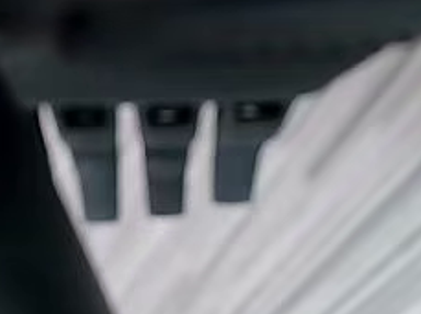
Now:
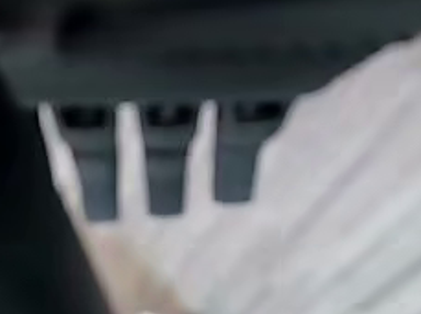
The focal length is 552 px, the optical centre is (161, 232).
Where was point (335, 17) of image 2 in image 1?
on the gripper
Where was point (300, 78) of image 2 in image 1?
on the gripper
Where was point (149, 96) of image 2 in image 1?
on the gripper
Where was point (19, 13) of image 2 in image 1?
on the gripper
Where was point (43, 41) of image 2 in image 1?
on the gripper
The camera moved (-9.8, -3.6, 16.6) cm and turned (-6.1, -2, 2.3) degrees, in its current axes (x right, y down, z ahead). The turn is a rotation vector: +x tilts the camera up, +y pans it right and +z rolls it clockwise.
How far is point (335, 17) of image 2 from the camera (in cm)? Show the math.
Match in image 1: it moves with the camera, so can't triangulate
Estimated depth ≈ 5.4 cm
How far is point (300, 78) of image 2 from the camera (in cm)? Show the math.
Match in image 1: it moves with the camera, so can't triangulate
Estimated depth ≈ 6.5 cm
